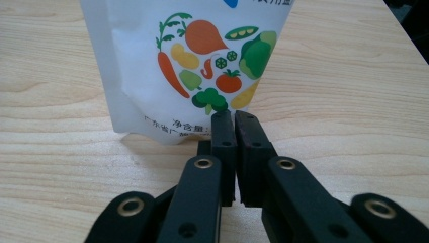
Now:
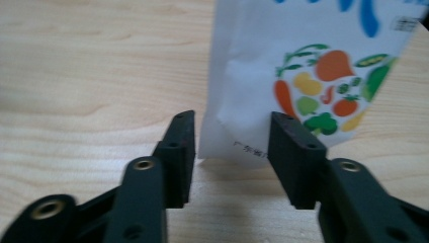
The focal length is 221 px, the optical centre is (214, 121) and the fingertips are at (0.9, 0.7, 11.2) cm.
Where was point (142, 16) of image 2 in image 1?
out of view
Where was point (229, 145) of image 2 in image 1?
[140, 119]
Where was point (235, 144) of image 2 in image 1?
[145, 119]
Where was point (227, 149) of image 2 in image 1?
[140, 124]
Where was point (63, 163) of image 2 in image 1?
out of view
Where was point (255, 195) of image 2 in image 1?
[166, 169]
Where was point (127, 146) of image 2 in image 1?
[53, 120]
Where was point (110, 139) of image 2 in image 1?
[38, 114]
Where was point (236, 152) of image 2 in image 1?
[148, 127]
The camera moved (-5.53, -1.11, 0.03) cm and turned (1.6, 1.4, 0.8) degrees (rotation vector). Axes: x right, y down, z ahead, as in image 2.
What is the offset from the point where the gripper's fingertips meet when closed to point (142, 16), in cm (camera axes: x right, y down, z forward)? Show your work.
Same point in image 1: out of view, so can't triangulate
Estimated depth ≈ 25.1 cm
Right of the camera = (x − centre x) × depth / focal length = (142 − 214) × 25.1 / 221 = -8.2 cm
Down from the camera = (y − centre y) × depth / focal length = (16 − 121) × 25.1 / 221 = -11.9 cm
From the fingertips = (right, down, depth) − fingertips = (-8.2, -11.9, 25.1) − (0.9, 0.7, 11.2) = (-9.1, -12.6, 13.9) cm
Is that point where the fingertips would close? no
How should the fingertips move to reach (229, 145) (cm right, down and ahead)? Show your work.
Same point in image 1: (140, 119)
Lens distortion: small
Corrected for the turn = (140, 119) rotated by (-1.6, -1.4, -0.8) degrees = (134, 126)
Disparity in x = 134 − 229 = -95 px
Pixels from centre = 134 − 214 = -80 px
Depth = (focal length × move right − pixels from centre × move ahead) / disparity = (221 × (-5.53) − (-80) × 0.03) / (-95) = (-1222.13 − (-2.4)) / (-95) = -1219.73 / (-95) = 12.8 cm
Right of the camera = (x − centre x) × depth / focal length = (229 − 214) × 12.8 / 221 = 0.9 cm
Down from the camera = (y − centre y) × depth / focal length = (145 − 121) × 12.8 / 221 = 1.4 cm
From the fingertips = (right, down, depth) − fingertips = (0.9, 1.4, 12.8) − (0.9, 0.7, 11.2) = (0.0, 0.7, 1.6) cm
Is that point where the fingertips would close? maybe
